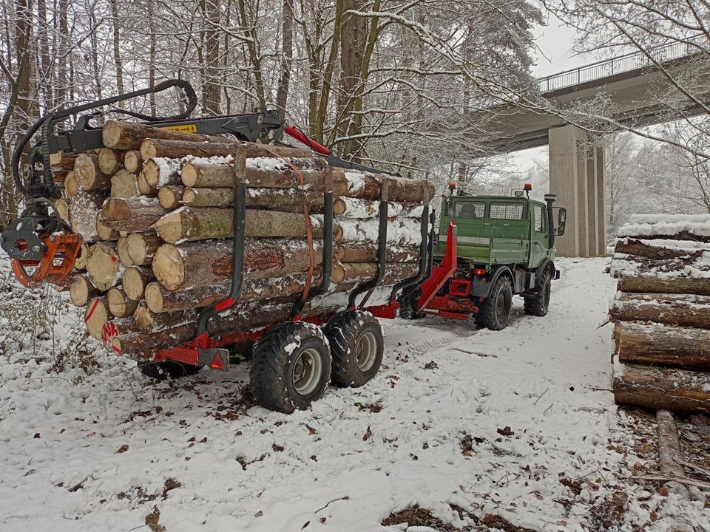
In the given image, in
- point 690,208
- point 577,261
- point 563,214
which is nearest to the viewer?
point 563,214

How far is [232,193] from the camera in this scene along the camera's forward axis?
13.1 feet

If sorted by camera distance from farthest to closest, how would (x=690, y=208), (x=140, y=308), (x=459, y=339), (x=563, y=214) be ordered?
(x=690, y=208)
(x=563, y=214)
(x=459, y=339)
(x=140, y=308)

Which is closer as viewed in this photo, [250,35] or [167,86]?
[167,86]

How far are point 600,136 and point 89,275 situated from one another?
9.28 meters

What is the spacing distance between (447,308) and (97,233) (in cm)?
586

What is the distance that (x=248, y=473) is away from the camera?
135 inches

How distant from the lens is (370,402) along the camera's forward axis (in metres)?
4.85

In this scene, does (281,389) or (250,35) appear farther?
(250,35)

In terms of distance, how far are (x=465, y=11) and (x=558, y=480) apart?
9.63 metres

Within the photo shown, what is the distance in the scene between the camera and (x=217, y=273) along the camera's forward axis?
386 cm

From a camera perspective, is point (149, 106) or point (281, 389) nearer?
point (281, 389)

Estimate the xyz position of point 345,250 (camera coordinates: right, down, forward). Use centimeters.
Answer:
(-10, -17, 525)

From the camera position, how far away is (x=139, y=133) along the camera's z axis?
12.1ft

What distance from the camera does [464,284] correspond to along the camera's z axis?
8094 millimetres

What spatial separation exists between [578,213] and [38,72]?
22.8m

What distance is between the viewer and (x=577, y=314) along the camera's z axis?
10117mm

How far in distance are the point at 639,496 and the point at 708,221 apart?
150 inches

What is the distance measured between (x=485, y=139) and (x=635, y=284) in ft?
28.4

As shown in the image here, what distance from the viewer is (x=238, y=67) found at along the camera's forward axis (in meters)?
9.04

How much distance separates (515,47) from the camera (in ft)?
49.7

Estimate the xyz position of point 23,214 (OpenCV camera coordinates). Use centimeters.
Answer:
(-269, -42, 387)

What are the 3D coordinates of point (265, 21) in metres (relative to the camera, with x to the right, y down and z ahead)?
(-2.17, -5.98, 11.64)
